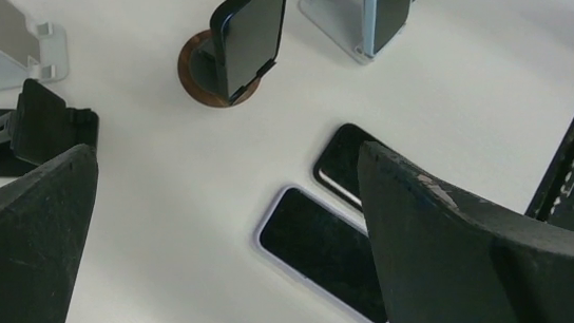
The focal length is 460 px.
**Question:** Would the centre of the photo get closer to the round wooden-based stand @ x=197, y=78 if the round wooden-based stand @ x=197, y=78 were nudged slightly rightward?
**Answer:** yes

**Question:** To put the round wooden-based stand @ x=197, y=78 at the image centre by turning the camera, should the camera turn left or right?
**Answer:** left

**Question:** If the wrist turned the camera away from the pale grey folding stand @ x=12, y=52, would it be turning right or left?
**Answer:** right

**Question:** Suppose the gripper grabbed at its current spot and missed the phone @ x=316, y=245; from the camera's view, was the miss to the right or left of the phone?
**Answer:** left

